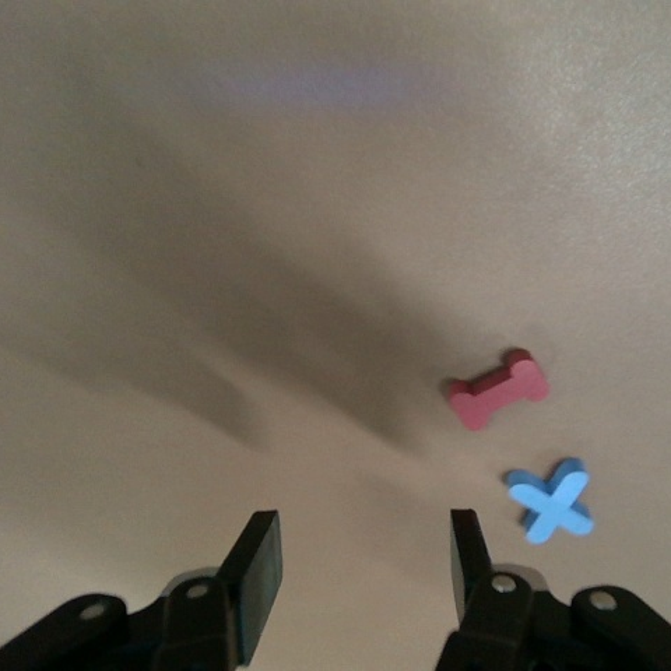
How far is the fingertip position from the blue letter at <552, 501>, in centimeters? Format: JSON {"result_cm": 7.7}
